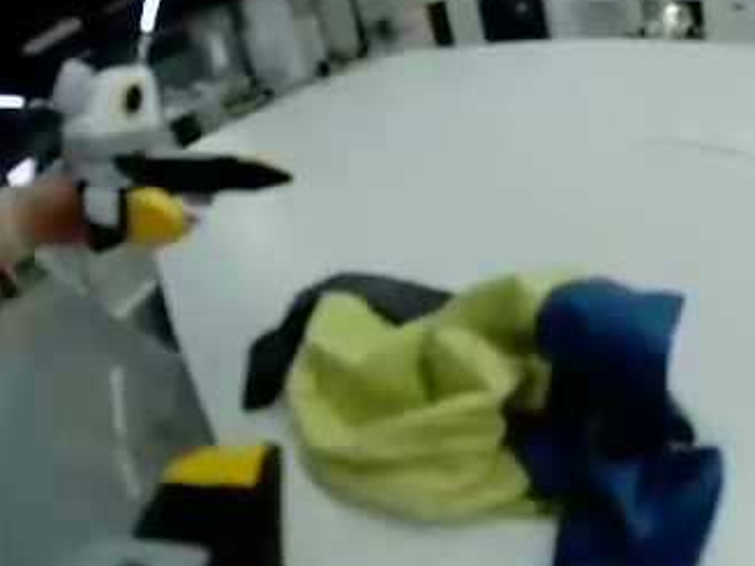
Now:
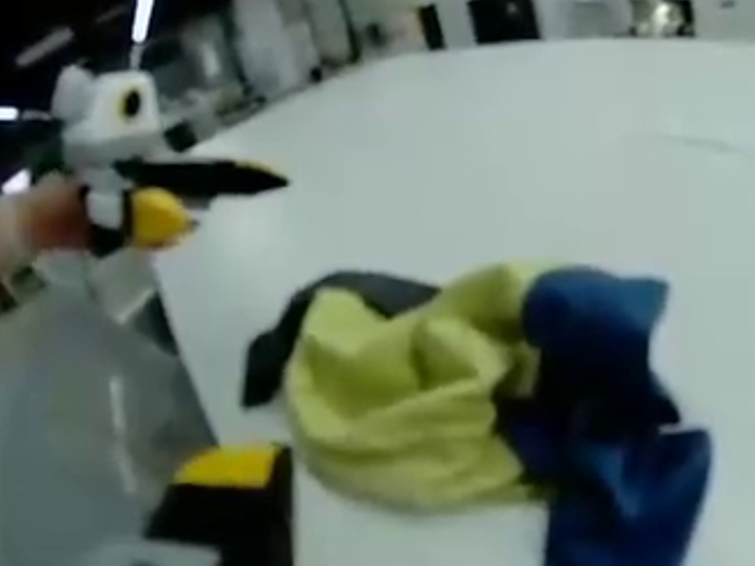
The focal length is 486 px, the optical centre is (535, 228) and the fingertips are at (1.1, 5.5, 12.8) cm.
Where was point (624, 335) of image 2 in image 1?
[639, 348]
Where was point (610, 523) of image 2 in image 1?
[621, 542]
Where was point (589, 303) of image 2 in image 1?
[604, 316]
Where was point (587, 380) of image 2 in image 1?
[600, 394]
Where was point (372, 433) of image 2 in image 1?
[378, 443]
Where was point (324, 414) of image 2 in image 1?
[328, 423]
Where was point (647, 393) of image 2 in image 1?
[662, 411]
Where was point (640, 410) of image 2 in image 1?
[654, 426]
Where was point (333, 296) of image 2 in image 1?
[338, 300]
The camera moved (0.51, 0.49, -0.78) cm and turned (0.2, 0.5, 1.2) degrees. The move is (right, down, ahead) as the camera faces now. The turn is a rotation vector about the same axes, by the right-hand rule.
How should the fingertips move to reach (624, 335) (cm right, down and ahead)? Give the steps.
Same point in image 1: (639, 348)
Lens distortion: too large to triangulate
Estimated depth ≈ 19.3 cm
Right of the camera ≈ 3.6 cm
Down from the camera ≈ 4.4 cm
From the fingertips = (right, down, depth) - fingertips = (3.6, 4.4, 19.3) - (1.1, 5.5, 12.8) = (2.5, -1.1, 6.5) cm
Between the fingers? no
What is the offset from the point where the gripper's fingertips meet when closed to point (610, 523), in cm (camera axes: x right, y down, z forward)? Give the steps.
Same point in image 1: (621, 542)
Lens distortion: too large to triangulate
Estimated depth ≈ 18.2 cm
Right of the camera ≈ 3.3 cm
Down from the camera ≈ 12.8 cm
From the fingertips = (right, down, depth) - fingertips = (3.3, 12.8, 18.2) - (1.1, 5.5, 12.8) = (2.2, 7.3, 5.4) cm
Between the fingers? no
